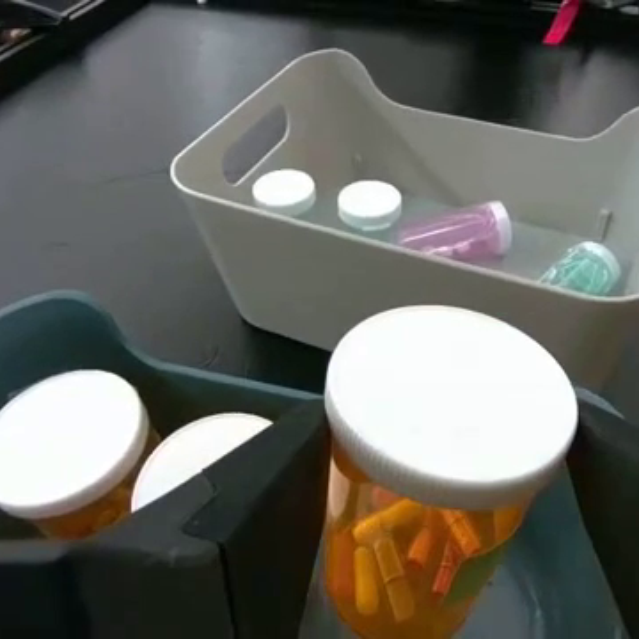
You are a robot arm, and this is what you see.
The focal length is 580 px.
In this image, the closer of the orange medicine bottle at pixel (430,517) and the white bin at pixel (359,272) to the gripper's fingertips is the orange medicine bottle.
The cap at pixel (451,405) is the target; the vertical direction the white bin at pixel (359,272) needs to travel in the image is down.
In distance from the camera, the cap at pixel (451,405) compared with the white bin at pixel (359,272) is closer.
